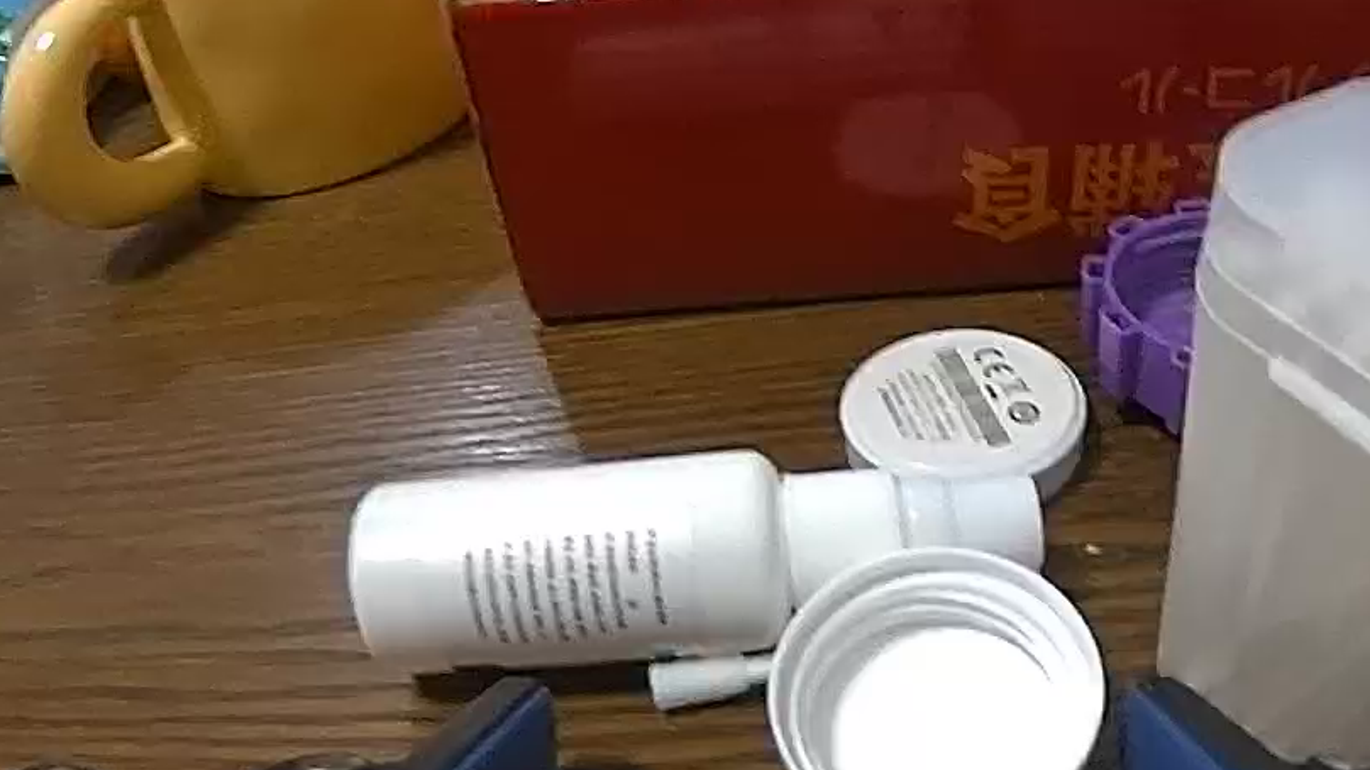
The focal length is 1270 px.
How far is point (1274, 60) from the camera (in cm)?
21.0
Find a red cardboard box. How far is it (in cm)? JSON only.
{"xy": [803, 29], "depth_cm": 20.6}
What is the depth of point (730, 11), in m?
0.204
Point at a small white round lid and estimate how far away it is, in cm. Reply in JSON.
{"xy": [933, 686], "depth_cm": 15.6}
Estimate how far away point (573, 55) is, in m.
0.209
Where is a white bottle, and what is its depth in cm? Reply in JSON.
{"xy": [671, 557], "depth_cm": 16.3}
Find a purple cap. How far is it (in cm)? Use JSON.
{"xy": [1142, 281], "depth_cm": 22.3}
